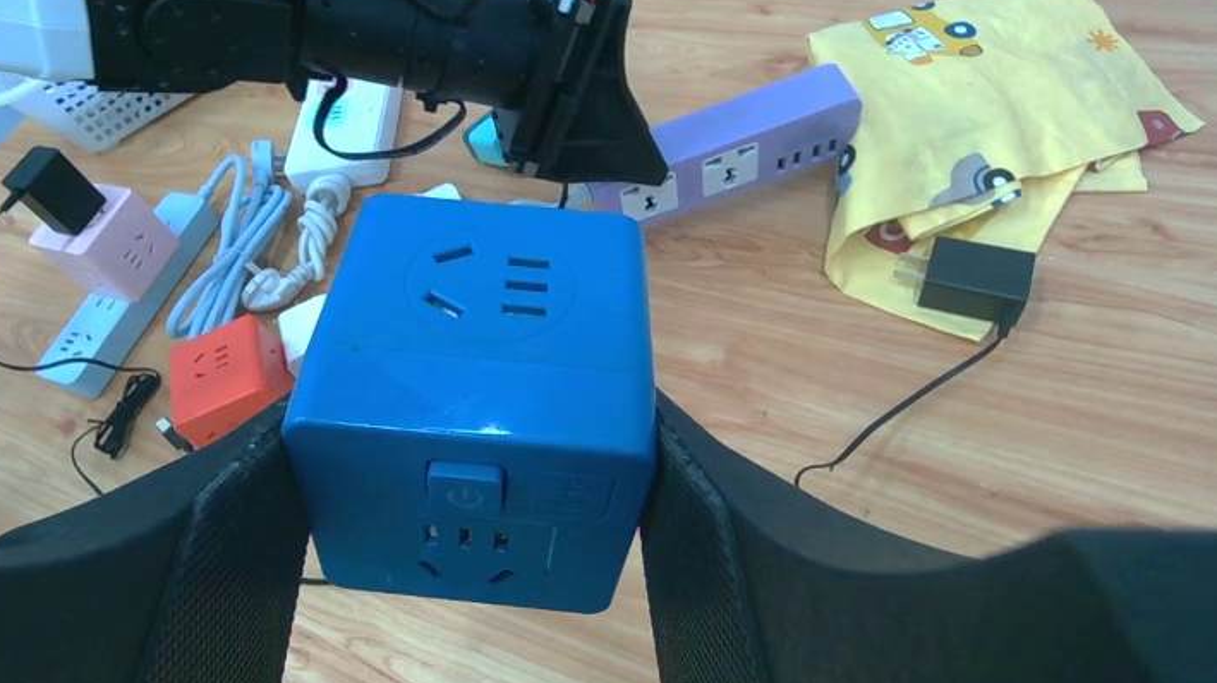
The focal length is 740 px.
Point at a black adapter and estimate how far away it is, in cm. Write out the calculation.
Location: (45, 179)
Opposite edges: (33, 212), (76, 170)
Size in the image = √((76 - 33)² + (212 - 170)²) = 60 px
Physical size ≈ 3.8 cm
Depth = focal length · physical size / size in the image = 740 · 3.8 / 60 = 46.9 cm
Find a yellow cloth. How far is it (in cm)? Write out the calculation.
Location: (1015, 102)
Opposite edges: (857, 23), (1046, 231)
Size in the image = √((1046 - 857)² + (231 - 23)²) = 281 px
Physical size ≈ 18.3 cm
Depth = focal length · physical size / size in the image = 740 · 18.3 / 281 = 48.2 cm
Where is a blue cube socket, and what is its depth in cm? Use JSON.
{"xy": [469, 414], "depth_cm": 11.2}
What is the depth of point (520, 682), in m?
0.36
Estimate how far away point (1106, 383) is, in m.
0.37
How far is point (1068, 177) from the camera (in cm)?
43.3
